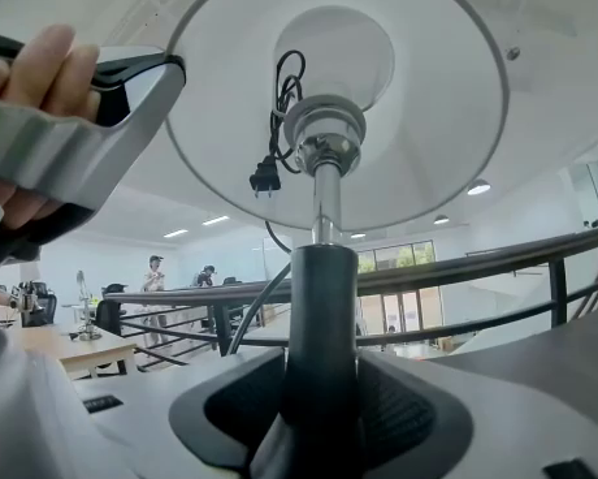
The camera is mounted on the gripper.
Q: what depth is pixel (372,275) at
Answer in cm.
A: That's 63 centimetres.
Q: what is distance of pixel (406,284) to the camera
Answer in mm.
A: Looks like 568 millimetres.
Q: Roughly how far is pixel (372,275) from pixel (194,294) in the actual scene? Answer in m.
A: The distance is about 0.85 metres.
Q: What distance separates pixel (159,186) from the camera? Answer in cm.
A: Approximately 212 centimetres.
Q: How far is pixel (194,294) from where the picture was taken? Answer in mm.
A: About 927 millimetres from the camera.
